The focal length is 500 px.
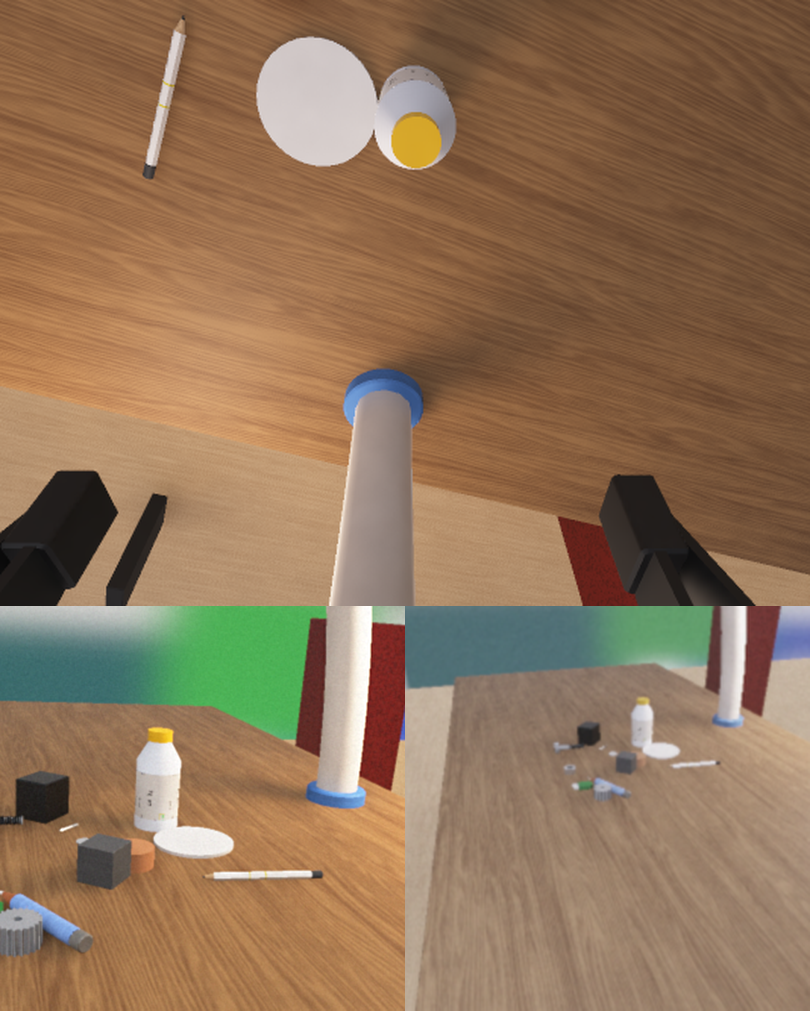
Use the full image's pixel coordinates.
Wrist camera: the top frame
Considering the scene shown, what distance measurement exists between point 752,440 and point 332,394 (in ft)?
1.73

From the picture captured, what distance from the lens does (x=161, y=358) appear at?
540 mm

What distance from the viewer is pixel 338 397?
1.871 ft

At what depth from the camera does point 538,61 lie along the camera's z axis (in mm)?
388

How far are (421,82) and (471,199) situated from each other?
141 millimetres

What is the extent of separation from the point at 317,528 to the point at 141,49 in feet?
6.48

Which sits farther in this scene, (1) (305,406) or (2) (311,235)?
(1) (305,406)

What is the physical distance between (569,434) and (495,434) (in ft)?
0.30

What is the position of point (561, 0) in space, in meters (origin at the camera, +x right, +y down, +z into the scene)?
(0.113, -0.218, 0.367)

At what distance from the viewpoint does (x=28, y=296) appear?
0.50m

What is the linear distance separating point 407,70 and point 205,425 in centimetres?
45.5

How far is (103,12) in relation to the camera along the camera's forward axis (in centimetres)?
37.3

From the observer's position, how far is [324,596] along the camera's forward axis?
2290mm

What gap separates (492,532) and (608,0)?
2.05 m

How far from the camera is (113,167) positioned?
0.43 m

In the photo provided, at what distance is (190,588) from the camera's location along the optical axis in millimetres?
2248

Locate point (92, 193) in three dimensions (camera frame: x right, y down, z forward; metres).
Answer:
(-0.271, -0.095, 0.444)

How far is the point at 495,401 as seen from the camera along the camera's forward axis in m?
0.57

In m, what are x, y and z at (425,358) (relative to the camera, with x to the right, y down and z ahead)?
(0.023, 0.061, 0.540)
